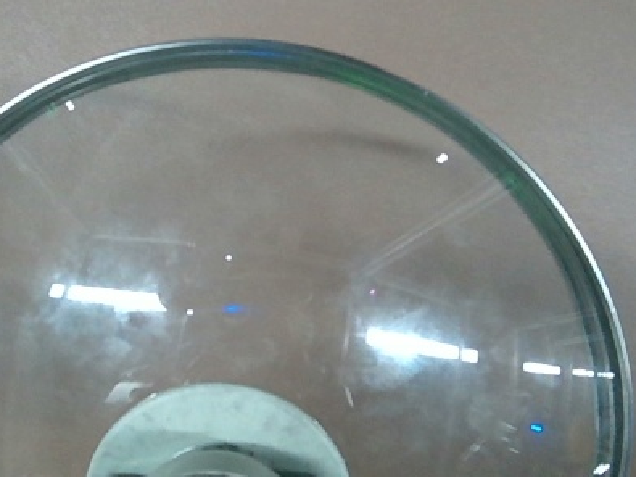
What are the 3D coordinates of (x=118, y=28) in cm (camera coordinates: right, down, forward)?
(-9.0, -9.4, 28.1)

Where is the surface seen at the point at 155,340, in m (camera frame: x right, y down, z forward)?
(-0.067, 0.042, 0.251)

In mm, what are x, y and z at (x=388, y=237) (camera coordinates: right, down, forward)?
(29, 0, 270)

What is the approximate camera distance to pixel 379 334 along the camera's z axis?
27.1cm

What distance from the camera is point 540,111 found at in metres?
0.297

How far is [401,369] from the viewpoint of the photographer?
0.890 ft

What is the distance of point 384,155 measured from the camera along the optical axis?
0.272 m

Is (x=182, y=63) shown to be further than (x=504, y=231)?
No

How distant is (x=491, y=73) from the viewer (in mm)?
294

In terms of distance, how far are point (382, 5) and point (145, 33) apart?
0.345 ft

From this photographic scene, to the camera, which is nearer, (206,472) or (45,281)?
(206,472)

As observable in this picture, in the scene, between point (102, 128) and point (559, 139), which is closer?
point (102, 128)

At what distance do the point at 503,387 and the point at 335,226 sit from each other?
3.82 inches

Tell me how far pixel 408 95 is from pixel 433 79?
4.82 inches

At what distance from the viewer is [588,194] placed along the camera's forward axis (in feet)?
0.991

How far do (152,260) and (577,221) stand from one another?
0.195 metres

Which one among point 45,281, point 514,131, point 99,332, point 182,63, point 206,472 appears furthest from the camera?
point 514,131

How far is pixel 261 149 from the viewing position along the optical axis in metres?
0.262

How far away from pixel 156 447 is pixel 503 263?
177 millimetres

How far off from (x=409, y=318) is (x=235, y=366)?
0.078 metres

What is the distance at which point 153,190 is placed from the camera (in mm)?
242

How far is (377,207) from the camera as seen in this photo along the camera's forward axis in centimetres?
27.0

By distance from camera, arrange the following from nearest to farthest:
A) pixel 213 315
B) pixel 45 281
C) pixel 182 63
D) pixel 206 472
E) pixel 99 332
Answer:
pixel 206 472 < pixel 182 63 < pixel 45 281 < pixel 99 332 < pixel 213 315
